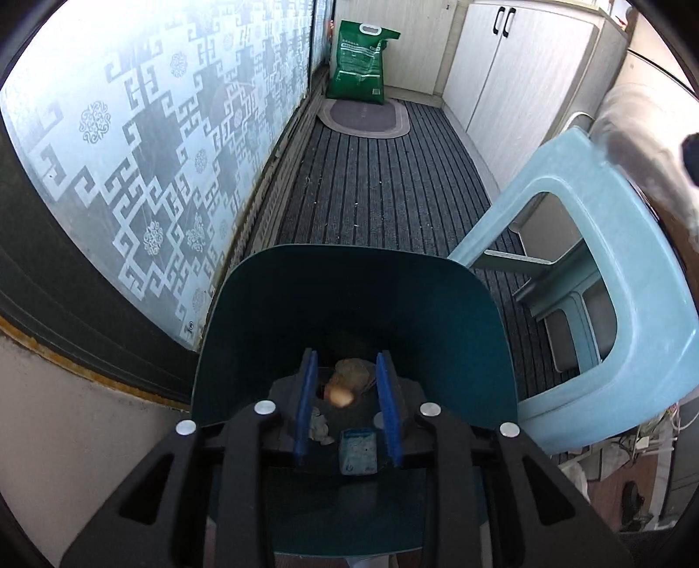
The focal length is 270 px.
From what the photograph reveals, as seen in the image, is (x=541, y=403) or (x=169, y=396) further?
(x=169, y=396)

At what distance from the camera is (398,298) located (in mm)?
266

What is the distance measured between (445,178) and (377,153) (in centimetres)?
23.2

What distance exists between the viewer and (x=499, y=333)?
7.49 inches

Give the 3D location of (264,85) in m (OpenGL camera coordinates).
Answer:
(-0.146, 0.361, -0.358)

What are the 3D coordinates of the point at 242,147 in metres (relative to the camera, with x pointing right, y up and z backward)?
(-0.159, 0.218, -0.347)

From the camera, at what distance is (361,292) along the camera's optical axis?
0.848 ft

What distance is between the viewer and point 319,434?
1.158ft

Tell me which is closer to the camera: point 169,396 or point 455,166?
point 169,396

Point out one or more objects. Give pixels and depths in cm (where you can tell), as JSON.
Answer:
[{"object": "oval mat", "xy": [367, 116], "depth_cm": 93.7}, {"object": "green bag", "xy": [361, 61], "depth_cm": 86.5}, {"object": "small brown food scrap", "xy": [342, 393]}, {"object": "light blue plastic stool", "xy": [603, 262]}, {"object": "dark teal trash bin", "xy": [350, 302], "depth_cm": 27.2}]

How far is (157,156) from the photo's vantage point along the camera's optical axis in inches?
6.35

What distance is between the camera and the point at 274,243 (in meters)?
0.558

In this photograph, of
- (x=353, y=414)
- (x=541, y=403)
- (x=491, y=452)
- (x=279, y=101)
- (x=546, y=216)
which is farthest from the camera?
(x=546, y=216)

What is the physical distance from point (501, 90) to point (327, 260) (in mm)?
852

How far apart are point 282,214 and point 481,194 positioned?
0.619 meters

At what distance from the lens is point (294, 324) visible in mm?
298

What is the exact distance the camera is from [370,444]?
1.181 ft

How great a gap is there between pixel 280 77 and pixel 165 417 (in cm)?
60.8
